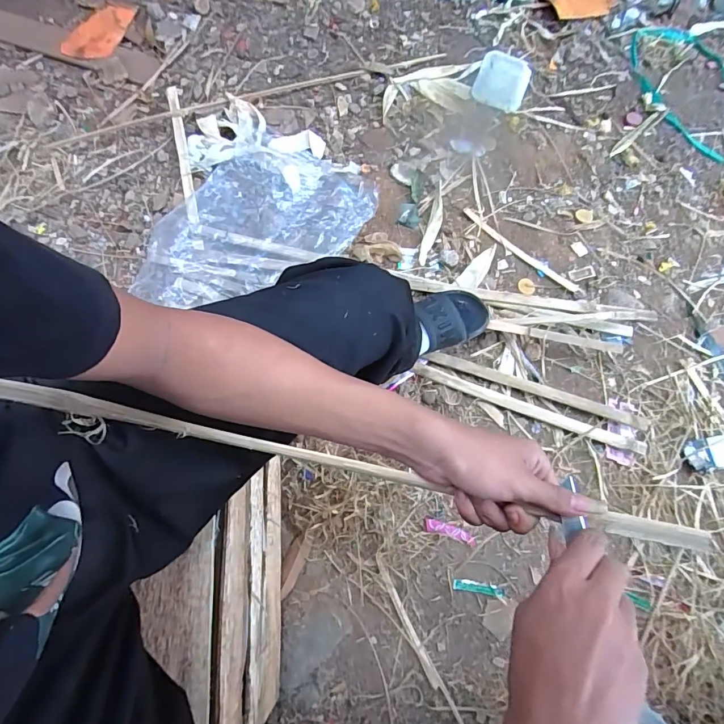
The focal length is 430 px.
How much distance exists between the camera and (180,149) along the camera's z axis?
99.5 cm

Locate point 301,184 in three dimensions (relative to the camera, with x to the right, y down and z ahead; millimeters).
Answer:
(-137, -402, 969)

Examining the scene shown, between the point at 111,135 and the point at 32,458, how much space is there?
981 millimetres

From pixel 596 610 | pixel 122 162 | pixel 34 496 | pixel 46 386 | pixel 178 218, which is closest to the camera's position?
pixel 596 610

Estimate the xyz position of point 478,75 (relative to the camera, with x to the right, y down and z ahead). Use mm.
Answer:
(288, -708, 1055)

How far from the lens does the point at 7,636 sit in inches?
8.73

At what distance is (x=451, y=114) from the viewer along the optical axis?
1041mm

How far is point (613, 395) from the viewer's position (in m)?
0.851

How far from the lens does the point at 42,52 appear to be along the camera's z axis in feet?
3.582

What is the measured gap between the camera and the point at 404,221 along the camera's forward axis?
3.120 ft

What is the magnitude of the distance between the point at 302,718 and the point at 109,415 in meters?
0.629

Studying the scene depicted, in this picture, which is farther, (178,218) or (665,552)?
(178,218)

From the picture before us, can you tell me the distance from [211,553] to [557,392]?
0.671 m

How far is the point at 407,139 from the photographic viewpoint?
102.0 cm

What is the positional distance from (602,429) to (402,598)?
482 mm

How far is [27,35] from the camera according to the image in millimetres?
1087

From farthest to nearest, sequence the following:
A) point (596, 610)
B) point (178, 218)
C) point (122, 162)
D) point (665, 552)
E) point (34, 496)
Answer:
point (122, 162) → point (178, 218) → point (665, 552) → point (34, 496) → point (596, 610)

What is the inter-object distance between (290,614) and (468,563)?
325 mm

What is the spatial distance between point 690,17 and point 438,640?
155.6cm

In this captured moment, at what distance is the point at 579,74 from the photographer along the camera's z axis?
1.062m

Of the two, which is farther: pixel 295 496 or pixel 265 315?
pixel 295 496

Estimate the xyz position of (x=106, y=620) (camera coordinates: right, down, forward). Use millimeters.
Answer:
(-196, 199, 329)

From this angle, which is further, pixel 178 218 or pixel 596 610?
pixel 178 218
